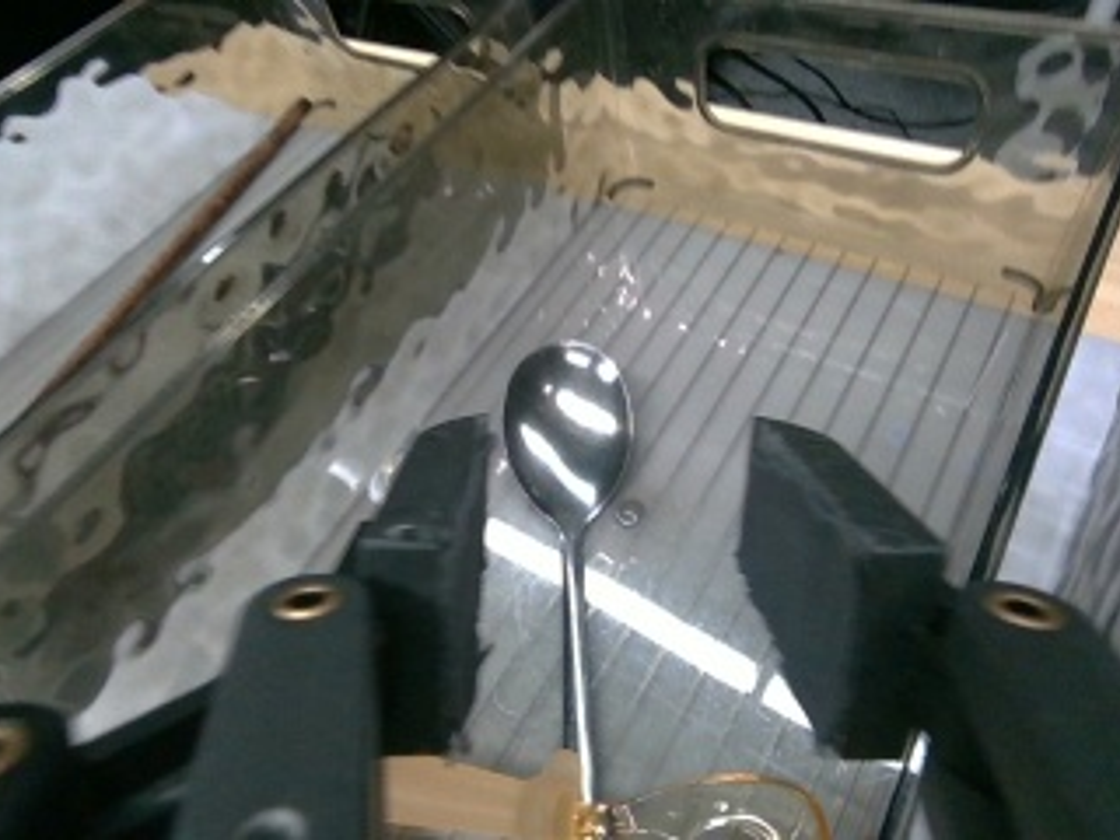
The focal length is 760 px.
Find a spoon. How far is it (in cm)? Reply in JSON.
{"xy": [565, 425], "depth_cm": 20.0}
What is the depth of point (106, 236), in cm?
31.2
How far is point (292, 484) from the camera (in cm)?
21.4
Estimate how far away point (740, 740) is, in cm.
16.9
